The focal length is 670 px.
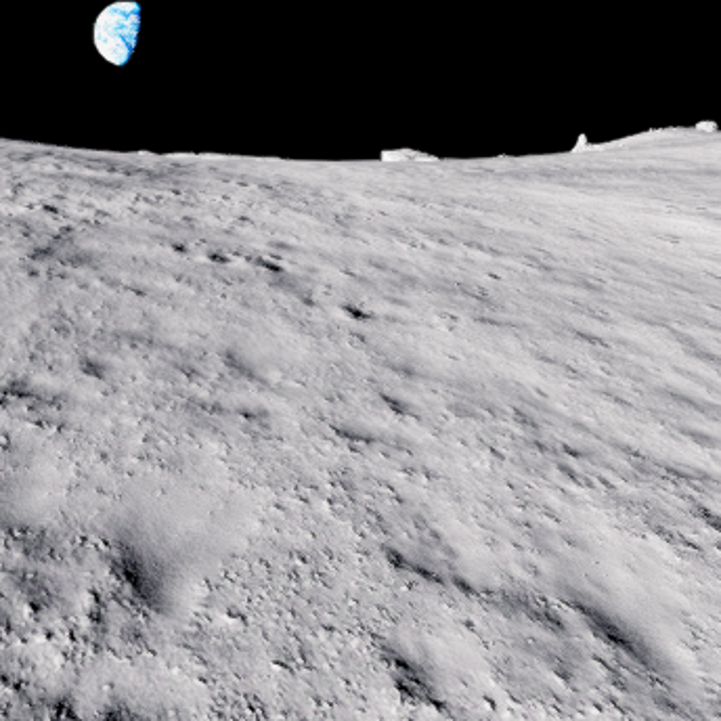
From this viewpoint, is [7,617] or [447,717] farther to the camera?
[7,617]

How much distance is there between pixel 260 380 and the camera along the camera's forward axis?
9408mm

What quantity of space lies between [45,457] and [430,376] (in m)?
5.26

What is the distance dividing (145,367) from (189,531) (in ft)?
11.6

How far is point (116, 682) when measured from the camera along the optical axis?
4977 mm

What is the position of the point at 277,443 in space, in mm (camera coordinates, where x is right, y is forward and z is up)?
(-944, 7984, -930)

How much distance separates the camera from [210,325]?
36.0 ft

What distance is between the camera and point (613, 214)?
71.0 ft

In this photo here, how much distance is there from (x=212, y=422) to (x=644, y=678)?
5194 millimetres

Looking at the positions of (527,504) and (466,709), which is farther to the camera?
(527,504)

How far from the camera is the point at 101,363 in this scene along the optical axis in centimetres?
930

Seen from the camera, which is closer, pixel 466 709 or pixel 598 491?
pixel 466 709

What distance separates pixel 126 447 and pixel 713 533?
645 centimetres

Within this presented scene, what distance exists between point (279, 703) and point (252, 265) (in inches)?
417

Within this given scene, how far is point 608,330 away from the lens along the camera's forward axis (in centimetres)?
1249

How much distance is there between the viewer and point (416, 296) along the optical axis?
43.8 feet

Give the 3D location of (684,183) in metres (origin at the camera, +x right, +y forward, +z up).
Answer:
(13.38, 26.48, 7.34)

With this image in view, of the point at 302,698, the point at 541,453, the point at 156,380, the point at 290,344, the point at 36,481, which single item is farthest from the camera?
the point at 290,344

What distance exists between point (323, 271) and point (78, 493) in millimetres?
8534

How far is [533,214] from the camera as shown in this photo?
850 inches

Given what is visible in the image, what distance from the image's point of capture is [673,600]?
20.9 feet

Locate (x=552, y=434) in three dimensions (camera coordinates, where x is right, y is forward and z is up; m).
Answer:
(2.55, 8.86, -0.95)

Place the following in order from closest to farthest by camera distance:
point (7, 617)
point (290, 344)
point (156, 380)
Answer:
1. point (7, 617)
2. point (156, 380)
3. point (290, 344)
